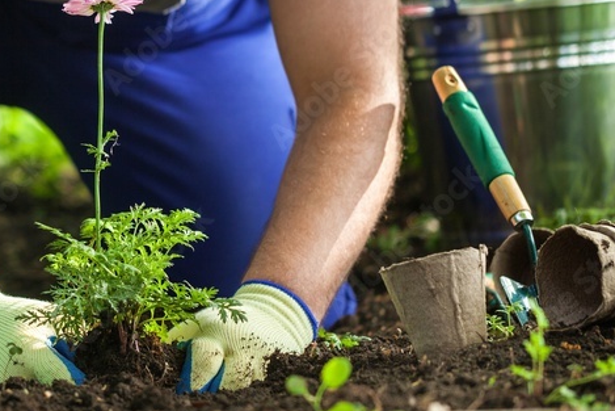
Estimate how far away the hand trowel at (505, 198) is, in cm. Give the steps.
Opposite edges: (449, 65), (525, 322)
Real size: about 20.4 cm
Apparent size = sqrt((525 - 449)^2 + (322 - 65)^2) = 268 px
Focal length: about 4840 px
Depth = focal length * real size / apparent size = 4840 * 20.4 / 268 = 368.4 cm
